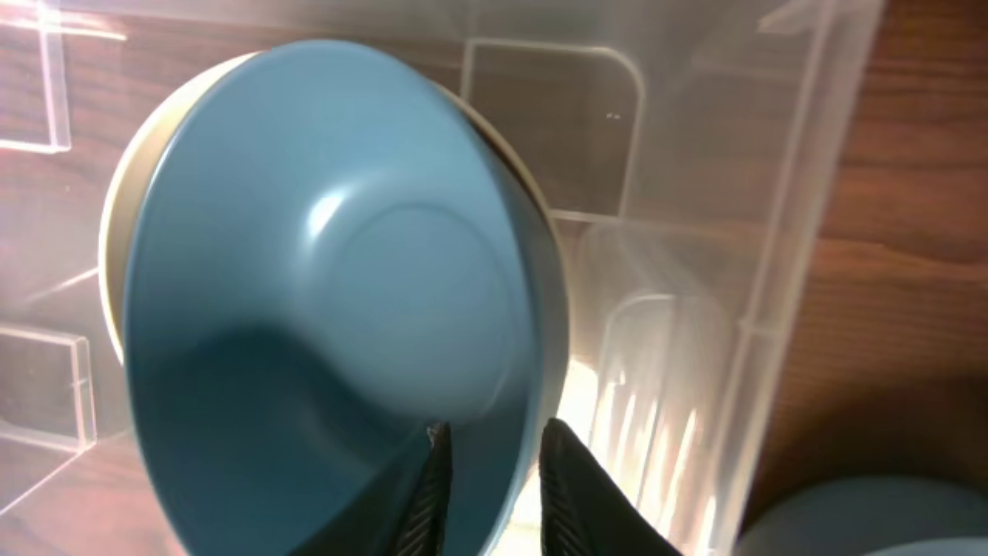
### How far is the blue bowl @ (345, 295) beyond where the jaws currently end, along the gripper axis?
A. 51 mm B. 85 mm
B.

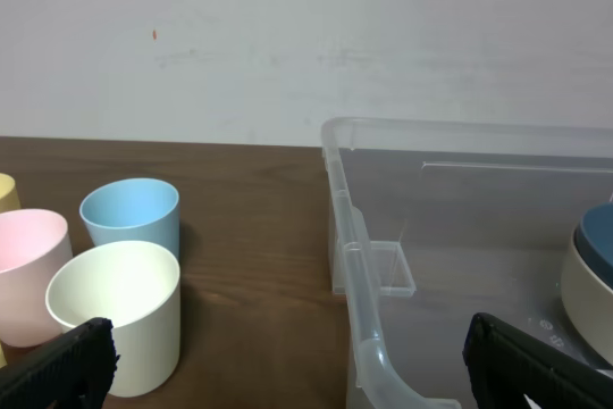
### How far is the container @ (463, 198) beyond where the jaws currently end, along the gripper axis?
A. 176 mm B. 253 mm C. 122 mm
B.

